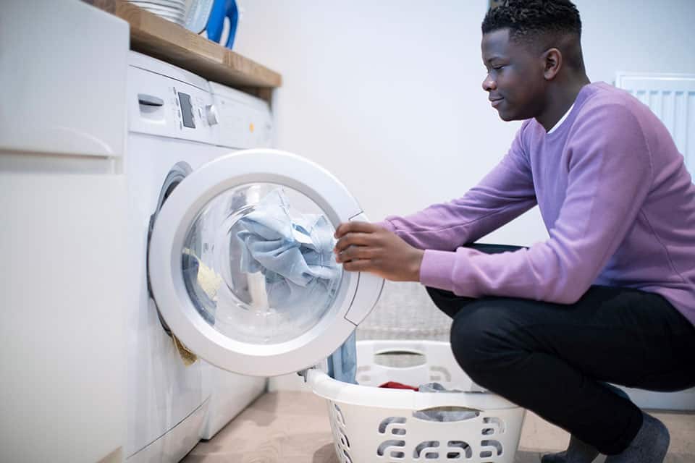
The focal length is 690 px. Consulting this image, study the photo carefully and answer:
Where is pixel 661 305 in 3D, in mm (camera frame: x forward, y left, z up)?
(1183, -541, -128)

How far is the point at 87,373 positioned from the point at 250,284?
47cm

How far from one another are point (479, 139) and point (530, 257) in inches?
38.2

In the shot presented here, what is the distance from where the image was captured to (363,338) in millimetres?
2104

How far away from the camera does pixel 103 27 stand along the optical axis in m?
1.07

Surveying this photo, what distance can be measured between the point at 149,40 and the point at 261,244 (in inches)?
18.1

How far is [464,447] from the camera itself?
4.42 feet

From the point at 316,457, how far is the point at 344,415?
1.03 ft

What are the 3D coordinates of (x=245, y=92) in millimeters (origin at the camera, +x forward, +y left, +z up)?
(2131, 316, 433)

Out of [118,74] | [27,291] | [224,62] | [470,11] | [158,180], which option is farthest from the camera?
[470,11]

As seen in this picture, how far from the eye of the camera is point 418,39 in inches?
81.3

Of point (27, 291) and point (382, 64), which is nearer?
point (27, 291)

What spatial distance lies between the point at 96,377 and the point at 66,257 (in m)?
0.21

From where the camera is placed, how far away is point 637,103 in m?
1.18

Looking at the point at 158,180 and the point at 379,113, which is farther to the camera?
the point at 379,113

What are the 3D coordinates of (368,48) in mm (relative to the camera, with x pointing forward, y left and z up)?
(2082, -63, 555)

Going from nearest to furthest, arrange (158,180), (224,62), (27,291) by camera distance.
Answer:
1. (27,291)
2. (158,180)
3. (224,62)

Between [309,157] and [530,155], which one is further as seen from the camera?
[309,157]

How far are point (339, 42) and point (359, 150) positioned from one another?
0.33 metres

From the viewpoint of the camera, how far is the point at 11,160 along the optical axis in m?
0.90

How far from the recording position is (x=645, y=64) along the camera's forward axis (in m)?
1.99

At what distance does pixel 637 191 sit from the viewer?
113 cm

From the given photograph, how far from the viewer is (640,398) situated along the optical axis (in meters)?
2.00
